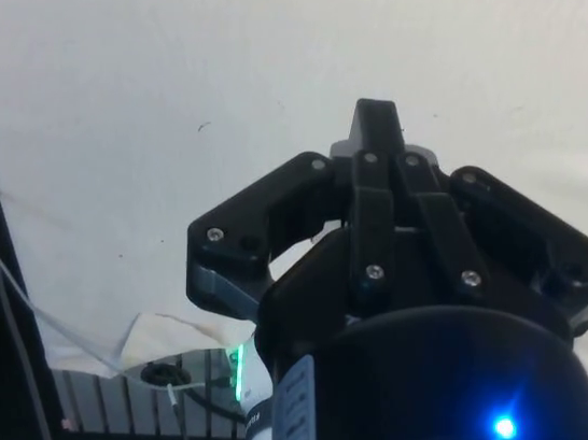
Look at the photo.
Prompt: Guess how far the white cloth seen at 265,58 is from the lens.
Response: Estimated at 59.3cm.

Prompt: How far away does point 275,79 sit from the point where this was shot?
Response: The camera is 60.7cm from point 275,79.

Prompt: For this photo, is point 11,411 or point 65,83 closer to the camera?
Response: Point 65,83, I think.

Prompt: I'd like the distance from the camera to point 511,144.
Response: About 65.5cm.

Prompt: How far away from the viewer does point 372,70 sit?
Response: Maybe 60.0cm.

